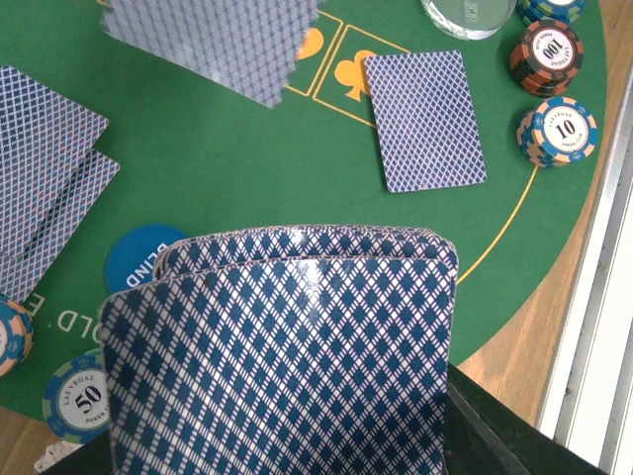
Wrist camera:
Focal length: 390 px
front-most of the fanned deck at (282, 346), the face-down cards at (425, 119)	the fanned deck
